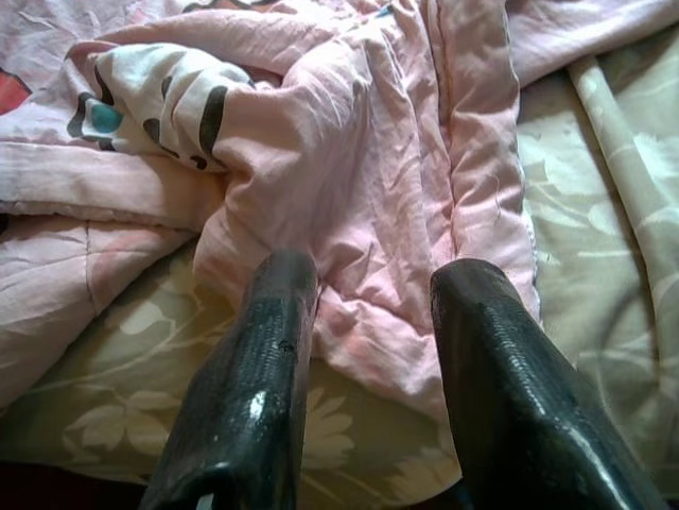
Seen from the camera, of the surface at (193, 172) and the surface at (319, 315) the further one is the surface at (193, 172).
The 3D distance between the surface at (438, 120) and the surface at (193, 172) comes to 6.7 inches.
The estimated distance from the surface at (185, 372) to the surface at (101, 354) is 2.3 inches.
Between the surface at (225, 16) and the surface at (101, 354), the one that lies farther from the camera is the surface at (225, 16).
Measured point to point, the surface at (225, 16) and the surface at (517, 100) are 8.9 inches apart.
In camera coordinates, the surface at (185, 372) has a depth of 10.8 inches.
